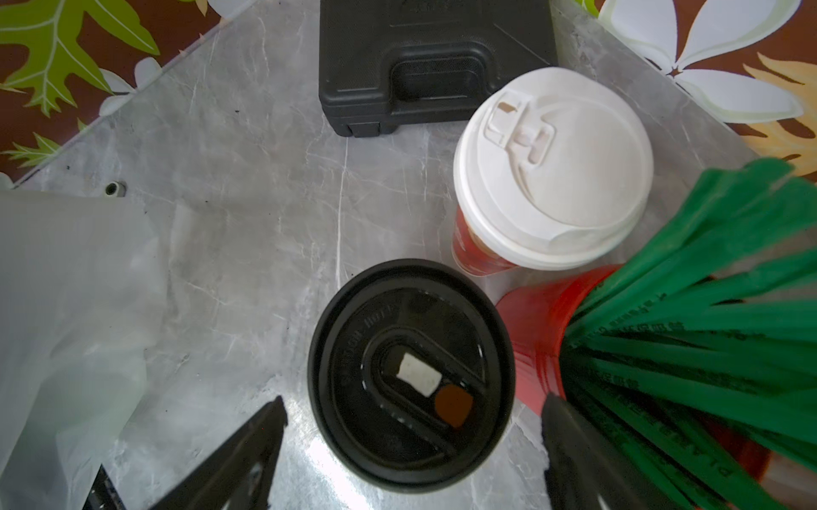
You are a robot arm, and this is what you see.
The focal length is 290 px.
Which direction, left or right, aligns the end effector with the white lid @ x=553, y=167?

Right

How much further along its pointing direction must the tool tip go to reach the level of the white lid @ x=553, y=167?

6.8 cm

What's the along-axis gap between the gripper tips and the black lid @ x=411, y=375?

1.9 cm

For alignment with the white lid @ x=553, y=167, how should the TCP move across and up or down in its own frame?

Right: 6.4 cm, up: 6.3 cm

